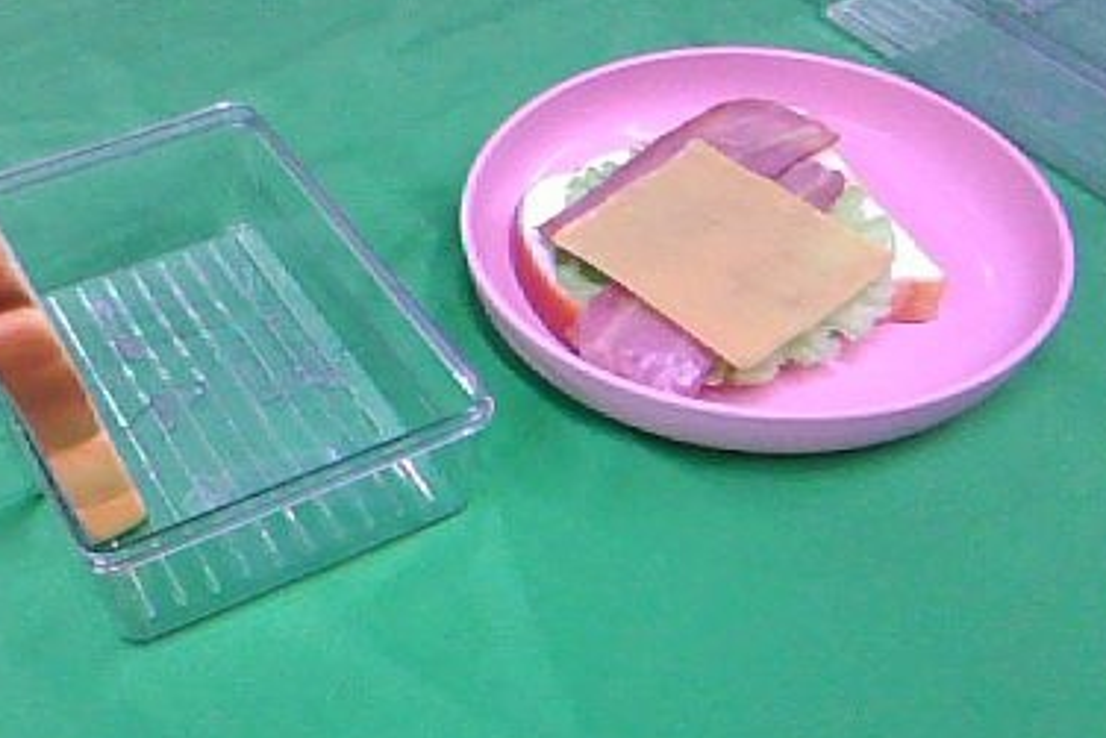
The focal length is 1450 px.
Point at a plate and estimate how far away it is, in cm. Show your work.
Position in the image: (960, 186)
Edge pixels: (466, 249), (1072, 249)
Apparent size = 1072 - 466 = 606 px
Physical size ≈ 20.7 cm
Depth = focal length · physical size / apparent size = 1450 · 20.7 / 606 = 49.5 cm
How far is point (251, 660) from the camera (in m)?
0.44
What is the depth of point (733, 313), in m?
0.48
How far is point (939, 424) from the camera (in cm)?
49.0
